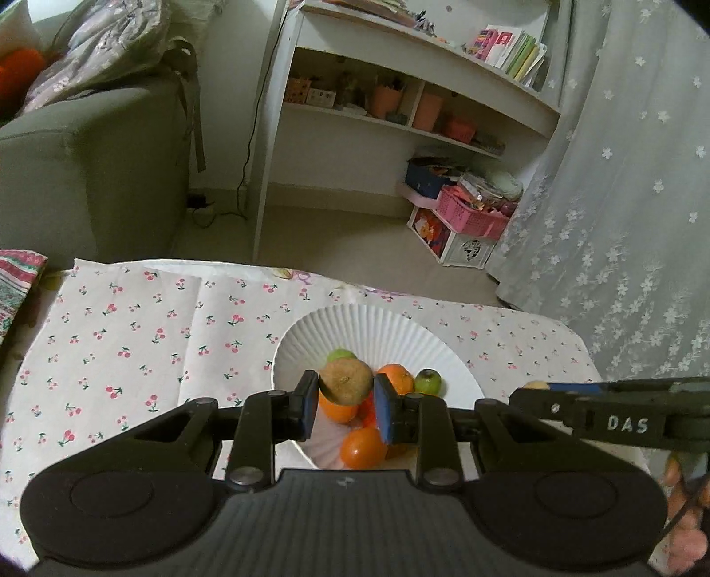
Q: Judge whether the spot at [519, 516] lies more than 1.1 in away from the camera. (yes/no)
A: yes
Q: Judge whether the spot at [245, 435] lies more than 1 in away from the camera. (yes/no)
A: yes
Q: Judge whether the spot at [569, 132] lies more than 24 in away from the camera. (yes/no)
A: yes
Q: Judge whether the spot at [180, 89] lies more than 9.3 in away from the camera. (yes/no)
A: yes
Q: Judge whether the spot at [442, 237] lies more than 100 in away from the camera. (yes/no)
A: no
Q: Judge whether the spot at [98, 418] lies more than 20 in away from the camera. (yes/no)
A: no
